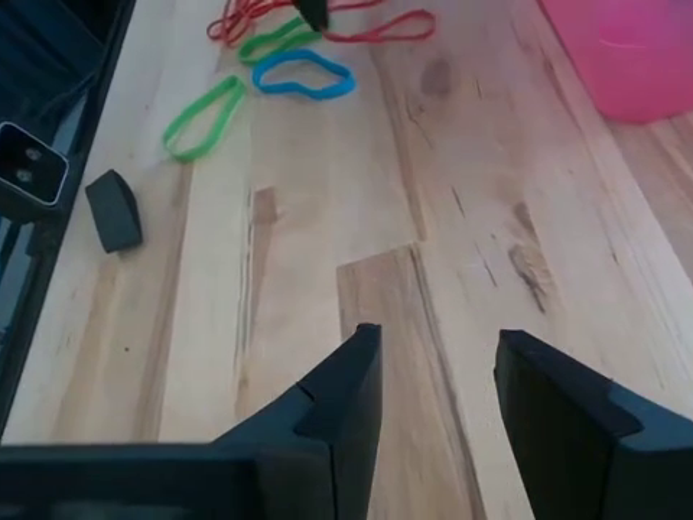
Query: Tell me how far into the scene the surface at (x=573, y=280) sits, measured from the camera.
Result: 167 mm
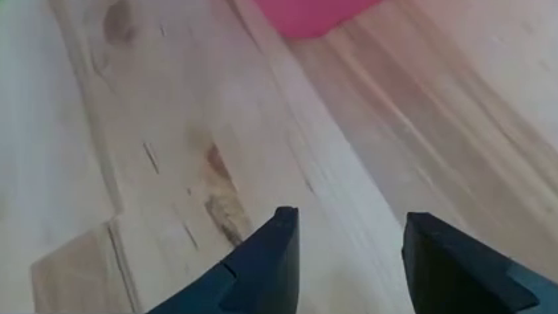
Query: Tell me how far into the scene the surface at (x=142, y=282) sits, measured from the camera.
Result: 157 mm
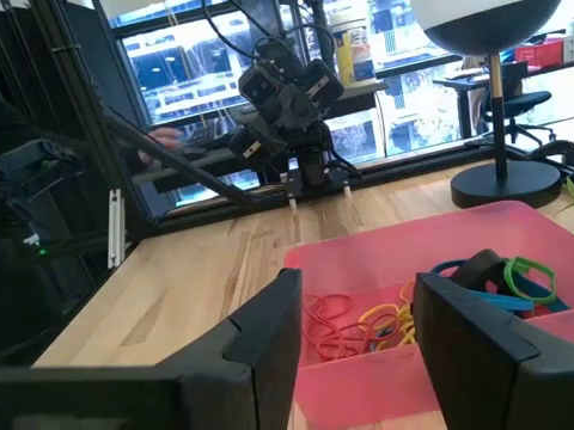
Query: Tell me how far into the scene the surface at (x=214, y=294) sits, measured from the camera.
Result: 514 mm
